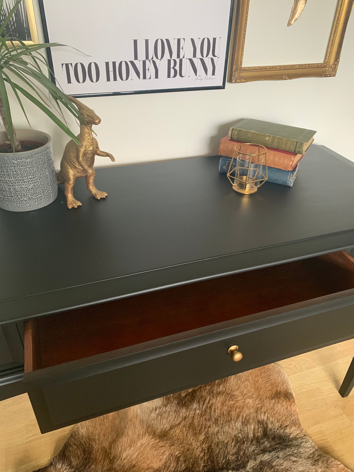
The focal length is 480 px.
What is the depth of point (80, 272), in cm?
83.6
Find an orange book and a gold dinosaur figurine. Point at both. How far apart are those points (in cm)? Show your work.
Orange book: at (271, 154), depth ≈ 106.8 cm
Gold dinosaur figurine: at (81, 157), depth ≈ 95.5 cm
Difference in the image plane ≈ 40.2 cm
Depth difference = 106.8 - 95.5 = 11.3 cm
Straight-line distance = √(difference in the image plane² + depth difference²) = √(40.2² + 11.3²) = 41.8 cm
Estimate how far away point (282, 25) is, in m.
1.111
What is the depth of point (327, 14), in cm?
112.8
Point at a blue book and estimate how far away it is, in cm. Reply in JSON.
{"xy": [271, 172], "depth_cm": 109.1}
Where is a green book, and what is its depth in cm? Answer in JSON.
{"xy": [271, 135], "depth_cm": 107.6}
